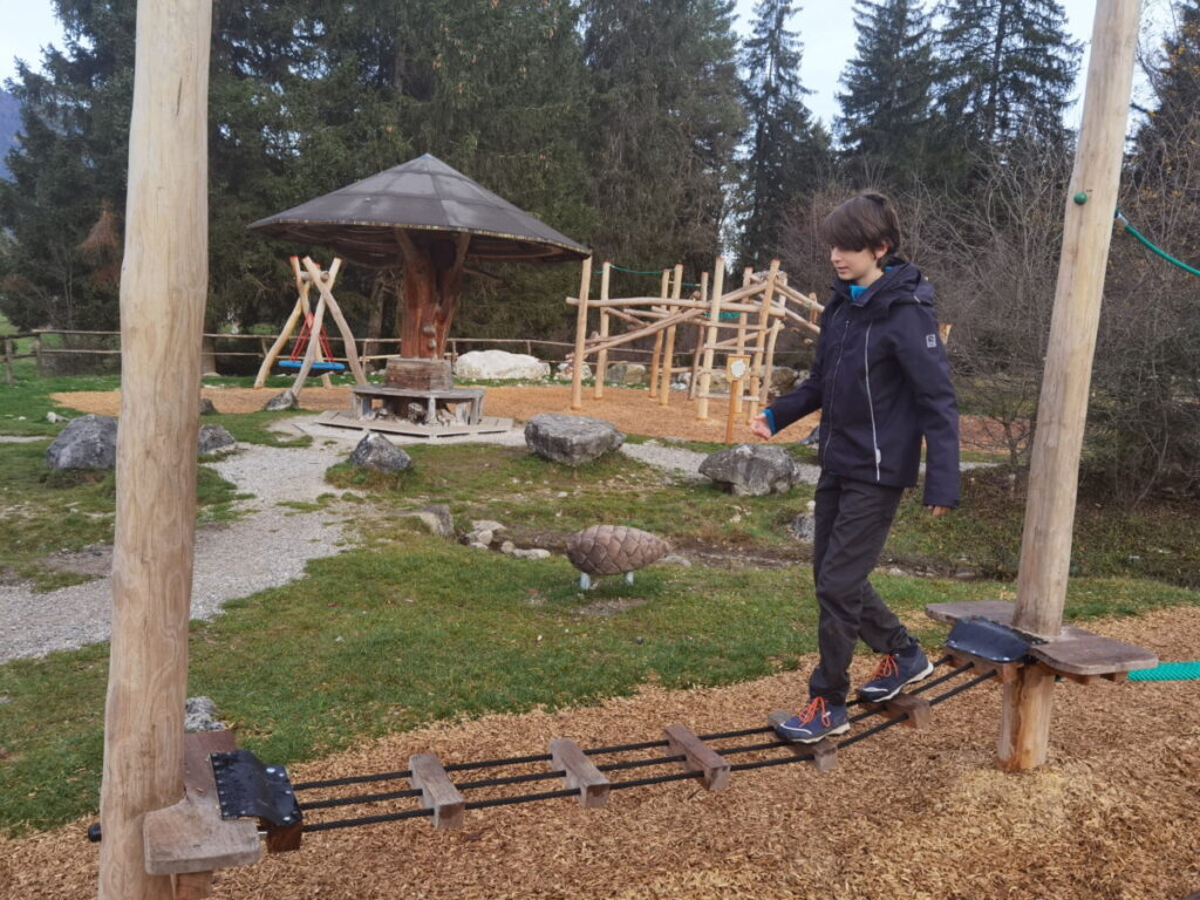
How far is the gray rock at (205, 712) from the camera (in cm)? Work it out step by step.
Edge pixels: (184, 725), (226, 725)
Physical span ≈ 17.1 cm
Span in pixels = 226 - 184 = 42 px
Focal length ≈ 890 px
Distance from the camera = focal length * physical span / span in pixels = 890 * 17.1 / 42 = 362.4 cm
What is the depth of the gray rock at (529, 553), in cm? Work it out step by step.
Edge pixels: (513, 553), (550, 554)
Physical span ≈ 32.1 cm
Span in pixels = sqrt((550 - 513)^2 + (554 - 553)^2) = 37 px
Distance from the camera = focal length * physical span / span in pixels = 890 * 32.1 / 37 = 772.1 cm
